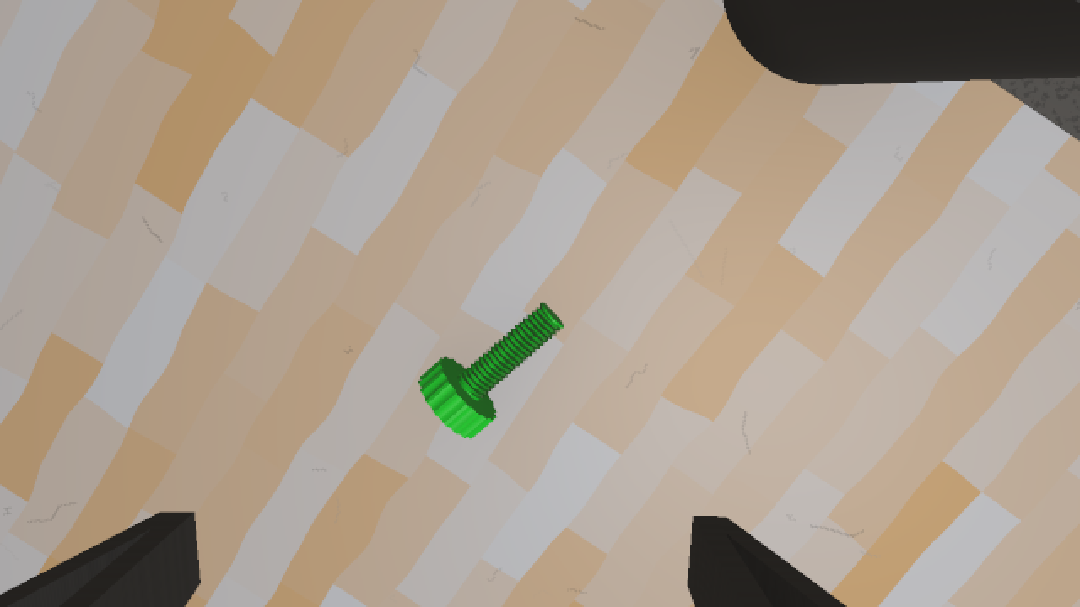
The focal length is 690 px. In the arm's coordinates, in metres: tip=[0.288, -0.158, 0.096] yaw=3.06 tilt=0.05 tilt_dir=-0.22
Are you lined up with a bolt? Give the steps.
Bolt: pixel (469, 386)
Going straight down, the gripper lands at: (494, 386)
Offset right in the picture ≈ -0.004 m
Offset up in the picture ≈ 0.004 m
Picture right, in the arm's axes = (cos(yaw), sin(yaw)) = (cos(3.06), sin(3.06)) = (-0.997, 0.082)
Picture up, in the arm's axes = (-sin(yaw), cos(yaw)) = (-0.082, -0.997)
Move = offset right × picture right + offset up × picture up = -0.004 × (-0.997, 0.082) + 0.004 × (-0.082, -0.997) = (0.004, -0.004) m
Target = tip + move = (0.288, -0.158) + (0.004, -0.004) = (0.292, -0.162) m
Length of the move = √(0.004² + (-0.004)²) = 0.006 m
Lined up (within 0.02 m)? 0.006 < 0.02, so yes
